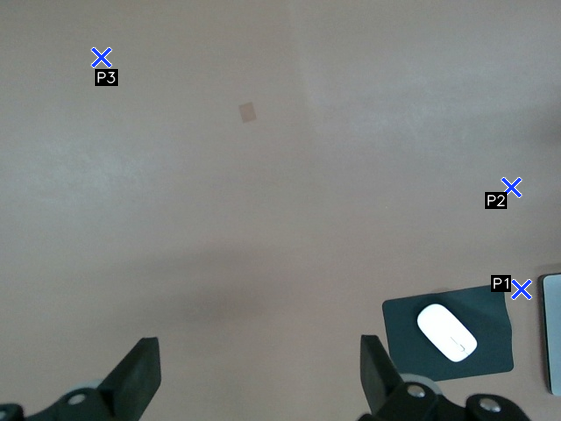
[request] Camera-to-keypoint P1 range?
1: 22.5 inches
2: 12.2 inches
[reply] 1
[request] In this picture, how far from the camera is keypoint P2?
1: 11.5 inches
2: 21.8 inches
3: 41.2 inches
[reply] 2
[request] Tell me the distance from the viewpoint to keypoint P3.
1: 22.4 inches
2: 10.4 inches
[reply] 1
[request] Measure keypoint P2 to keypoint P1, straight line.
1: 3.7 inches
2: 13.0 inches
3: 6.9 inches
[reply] 3
